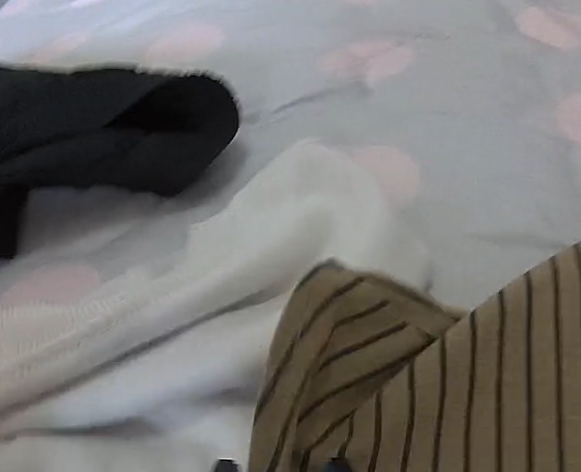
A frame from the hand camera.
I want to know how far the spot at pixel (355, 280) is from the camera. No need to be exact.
21cm

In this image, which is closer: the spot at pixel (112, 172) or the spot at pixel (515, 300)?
the spot at pixel (515, 300)

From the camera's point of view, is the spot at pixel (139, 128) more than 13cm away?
yes

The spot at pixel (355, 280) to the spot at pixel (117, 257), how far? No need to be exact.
16cm

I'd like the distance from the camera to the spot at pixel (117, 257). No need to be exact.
31cm

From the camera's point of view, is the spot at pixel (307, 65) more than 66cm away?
no

